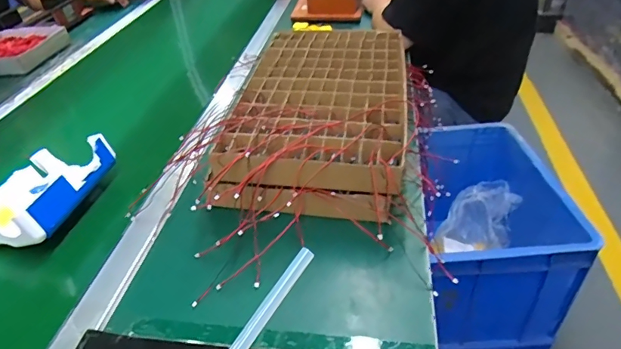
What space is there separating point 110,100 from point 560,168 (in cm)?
183.7

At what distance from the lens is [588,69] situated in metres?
2.440

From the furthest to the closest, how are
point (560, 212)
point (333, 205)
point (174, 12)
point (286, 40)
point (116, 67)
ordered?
point (174, 12) → point (116, 67) → point (560, 212) → point (286, 40) → point (333, 205)

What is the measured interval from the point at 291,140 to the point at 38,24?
1.077 metres

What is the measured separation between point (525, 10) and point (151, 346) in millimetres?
1100

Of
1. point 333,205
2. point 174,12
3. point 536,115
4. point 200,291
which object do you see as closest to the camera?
point 200,291

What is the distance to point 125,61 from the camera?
145.2 cm

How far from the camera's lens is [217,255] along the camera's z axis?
1.771ft

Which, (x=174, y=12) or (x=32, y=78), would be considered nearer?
(x=32, y=78)

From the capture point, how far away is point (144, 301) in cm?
50.0

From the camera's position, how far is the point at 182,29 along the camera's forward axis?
173.5cm

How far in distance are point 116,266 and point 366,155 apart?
340mm

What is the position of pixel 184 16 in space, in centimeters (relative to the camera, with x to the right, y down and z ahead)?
(-49.4, -61.8, 174.6)

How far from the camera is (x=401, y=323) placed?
1.545ft

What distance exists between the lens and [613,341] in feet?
4.715

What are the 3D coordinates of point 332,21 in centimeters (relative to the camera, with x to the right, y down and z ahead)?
(6.0, -41.1, 119.5)

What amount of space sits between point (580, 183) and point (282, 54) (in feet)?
5.020

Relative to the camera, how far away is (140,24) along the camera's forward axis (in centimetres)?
150.4

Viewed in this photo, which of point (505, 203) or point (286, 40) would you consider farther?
point (505, 203)

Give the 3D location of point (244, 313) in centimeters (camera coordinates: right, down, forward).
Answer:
(-7.1, 15.1, 48.1)

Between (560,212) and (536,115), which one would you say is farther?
(536,115)

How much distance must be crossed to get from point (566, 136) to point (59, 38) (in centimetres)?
215.0

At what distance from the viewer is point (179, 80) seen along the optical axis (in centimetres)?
172.9
